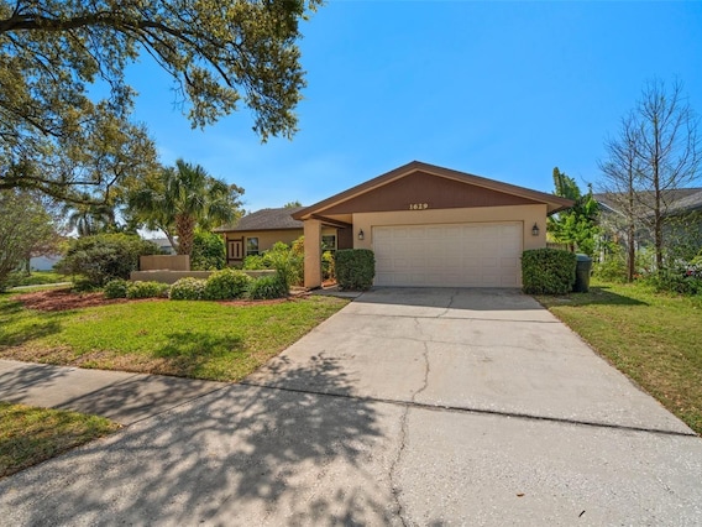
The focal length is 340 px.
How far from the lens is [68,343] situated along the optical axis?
6.31 meters

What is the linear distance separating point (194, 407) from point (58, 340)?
4845mm

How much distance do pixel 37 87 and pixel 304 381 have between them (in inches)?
377

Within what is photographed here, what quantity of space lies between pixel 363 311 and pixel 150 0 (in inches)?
275

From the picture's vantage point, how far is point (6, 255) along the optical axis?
13546 millimetres

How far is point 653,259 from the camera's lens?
1177 centimetres

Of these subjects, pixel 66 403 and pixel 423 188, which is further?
pixel 423 188

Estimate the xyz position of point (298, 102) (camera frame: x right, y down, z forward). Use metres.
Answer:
(-1.01, -3.13, 6.53)

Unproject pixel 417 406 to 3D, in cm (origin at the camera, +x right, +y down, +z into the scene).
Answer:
(71, 153, 358)

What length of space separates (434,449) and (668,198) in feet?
46.8

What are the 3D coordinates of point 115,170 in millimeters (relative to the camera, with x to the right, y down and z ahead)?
(-7440, -2945, 10708)

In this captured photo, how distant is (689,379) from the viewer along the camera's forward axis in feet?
13.0

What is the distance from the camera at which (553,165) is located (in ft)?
62.8

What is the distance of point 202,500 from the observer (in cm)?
225

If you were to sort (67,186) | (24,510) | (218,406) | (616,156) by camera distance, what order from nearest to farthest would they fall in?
(24,510) → (218,406) → (67,186) → (616,156)

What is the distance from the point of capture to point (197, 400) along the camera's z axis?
386cm

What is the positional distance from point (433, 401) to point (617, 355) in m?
3.16

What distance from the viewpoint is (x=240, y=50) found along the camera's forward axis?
578cm

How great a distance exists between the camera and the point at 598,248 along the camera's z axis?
16.0m

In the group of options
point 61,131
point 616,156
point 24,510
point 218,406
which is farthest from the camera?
point 616,156

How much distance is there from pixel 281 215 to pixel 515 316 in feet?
61.5

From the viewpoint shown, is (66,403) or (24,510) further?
(66,403)

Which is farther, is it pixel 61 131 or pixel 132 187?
pixel 132 187
